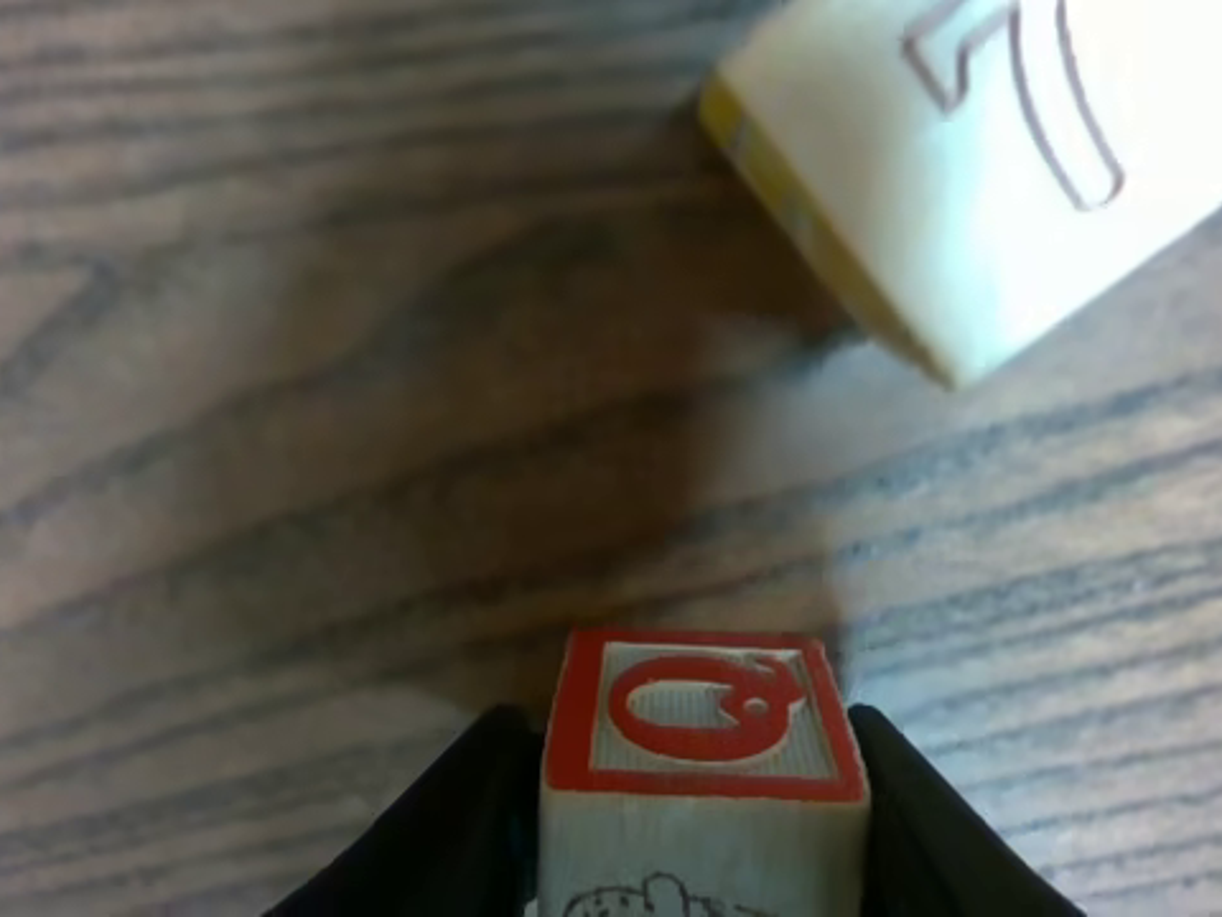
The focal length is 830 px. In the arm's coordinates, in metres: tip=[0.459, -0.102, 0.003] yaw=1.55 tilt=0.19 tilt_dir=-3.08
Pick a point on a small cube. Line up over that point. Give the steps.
Small cube: at (698, 719)
Spot straight below the gripper: (654, 752)
Error right in the picture ≈ 0.005 m
Error up in the picture ≈ 0.012 m
Picture right, in the arm's axes = (cos(yaw), sin(yaw)) = (cos(1.55), sin(1.55)) = (0.021, 1.000)
Picture up, in the arm's axes = (-sin(yaw), cos(yaw)) = (-1.000, 0.021)
Move = error right × picture right + error up × picture up = 0.005 × (0.021, 1.000) + 0.012 × (-1.000, 0.021) = (-0.012, 0.005) m
Target = tip + move = (0.459, -0.102) + (-0.012, 0.005) = (0.447, -0.097) m
Length of the move = √((-0.012)² + 0.005²) = 0.013 m
Lined up already (within 0.02 m)? 0.013 < 0.02, so yes
